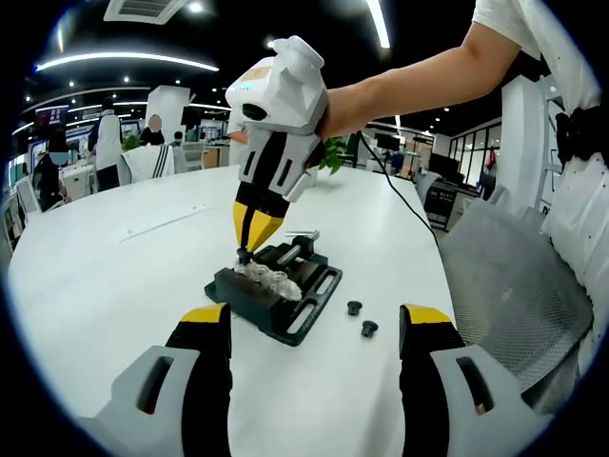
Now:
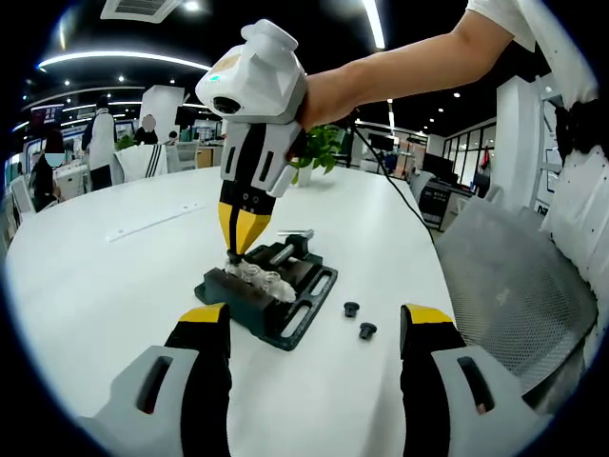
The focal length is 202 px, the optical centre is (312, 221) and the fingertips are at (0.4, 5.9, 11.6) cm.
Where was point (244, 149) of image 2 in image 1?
[263, 154]
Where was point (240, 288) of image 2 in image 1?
[249, 287]
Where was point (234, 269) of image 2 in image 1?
[243, 269]
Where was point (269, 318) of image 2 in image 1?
[276, 316]
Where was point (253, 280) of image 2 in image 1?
[261, 279]
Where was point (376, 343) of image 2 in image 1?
[378, 341]
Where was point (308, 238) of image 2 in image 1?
[314, 239]
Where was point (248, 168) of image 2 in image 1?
[267, 173]
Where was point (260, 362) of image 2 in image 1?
[266, 358]
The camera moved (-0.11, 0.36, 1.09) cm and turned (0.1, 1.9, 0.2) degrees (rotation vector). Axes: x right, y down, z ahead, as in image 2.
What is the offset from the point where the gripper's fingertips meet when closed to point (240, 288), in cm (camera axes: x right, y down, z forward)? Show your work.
Same point in image 1: (249, 287)
Lens distortion: small
With the camera's turn undone = (249, 287) rotated by (-0.1, -1.9, -0.2) degrees = (242, 288)
Disparity in x = 242 - 240 = 2 px, too small to triangulate
Estimated depth ≈ 18.5 cm
Right of the camera ≈ -7.2 cm
Down from the camera ≈ 6.6 cm
From the fingertips = (right, down, depth) - fingertips = (-7.2, 6.6, 18.5) - (0.4, 5.9, 11.6) = (-7.6, 0.7, 6.9) cm
Is that point where the fingertips would close? no
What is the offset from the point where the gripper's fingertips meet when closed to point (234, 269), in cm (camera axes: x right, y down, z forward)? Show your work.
Same point in image 1: (243, 269)
Lens distortion: small
With the camera's turn undone = (243, 269) rotated by (-0.1, -1.9, -0.2) degrees = (236, 270)
Disparity in x = 236 - 234 = 2 px, too small to triangulate
Estimated depth ≈ 19.9 cm
Right of the camera ≈ -8.2 cm
Down from the camera ≈ 5.1 cm
From the fingertips = (right, down, depth) - fingertips = (-8.2, 5.1, 19.9) - (0.4, 5.9, 11.6) = (-8.6, -0.8, 8.3) cm
Is that point where the fingertips would close? no
